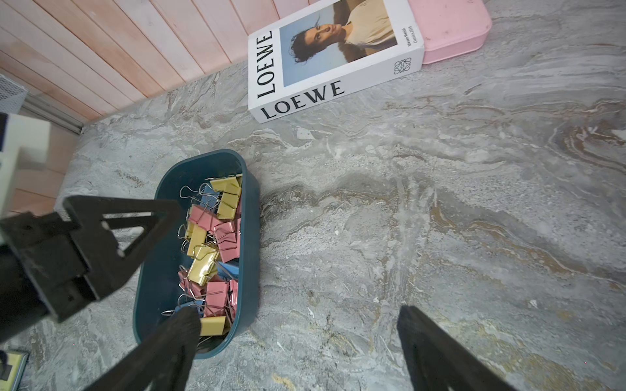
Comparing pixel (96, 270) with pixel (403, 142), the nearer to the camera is pixel (96, 270).
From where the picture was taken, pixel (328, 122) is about 35.7cm away.
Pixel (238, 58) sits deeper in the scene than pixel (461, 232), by 27.6cm.
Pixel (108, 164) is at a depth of 54.3cm.
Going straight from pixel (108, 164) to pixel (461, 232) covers 73.2cm.
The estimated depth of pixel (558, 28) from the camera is 28.2cm.
